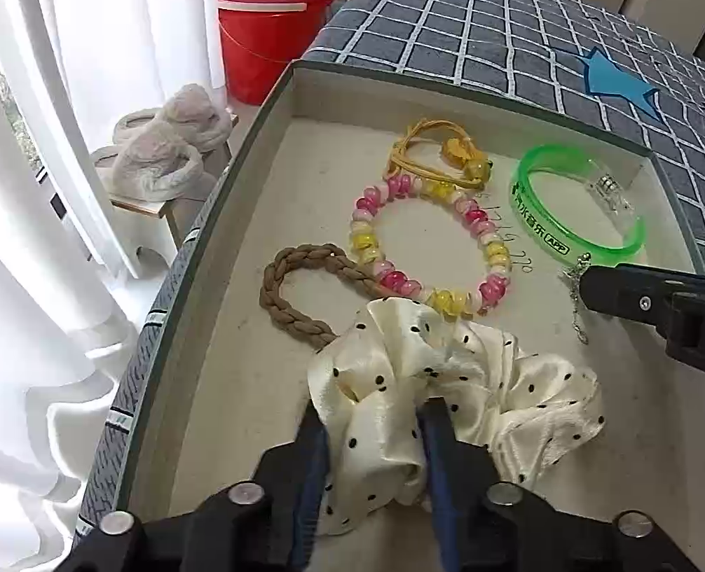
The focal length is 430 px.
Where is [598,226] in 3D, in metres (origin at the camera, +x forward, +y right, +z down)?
(0.203, 0.130, -0.033)

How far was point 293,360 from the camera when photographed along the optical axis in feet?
0.493

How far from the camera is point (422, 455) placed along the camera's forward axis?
0.327 ft

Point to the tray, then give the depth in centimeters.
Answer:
(261, 117), 17.6 centimeters

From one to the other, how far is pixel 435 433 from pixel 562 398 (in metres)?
0.053

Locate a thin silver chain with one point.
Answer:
(578, 306)

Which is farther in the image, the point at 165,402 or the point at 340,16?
the point at 340,16

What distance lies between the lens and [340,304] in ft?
0.534

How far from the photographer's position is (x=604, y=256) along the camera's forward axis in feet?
0.573

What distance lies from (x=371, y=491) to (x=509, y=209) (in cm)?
14.8

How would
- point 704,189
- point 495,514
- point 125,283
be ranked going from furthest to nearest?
point 125,283, point 704,189, point 495,514

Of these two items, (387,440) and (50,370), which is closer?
(387,440)

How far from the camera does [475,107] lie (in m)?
0.207

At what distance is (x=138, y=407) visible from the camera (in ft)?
0.340

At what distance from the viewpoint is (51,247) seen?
1.606ft

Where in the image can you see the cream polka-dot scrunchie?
(447,390)

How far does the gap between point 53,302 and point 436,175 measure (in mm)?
595

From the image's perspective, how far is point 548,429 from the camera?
114 millimetres

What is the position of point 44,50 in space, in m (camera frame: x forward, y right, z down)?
(0.378, -0.389, -0.297)

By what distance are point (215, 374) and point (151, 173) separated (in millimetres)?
596
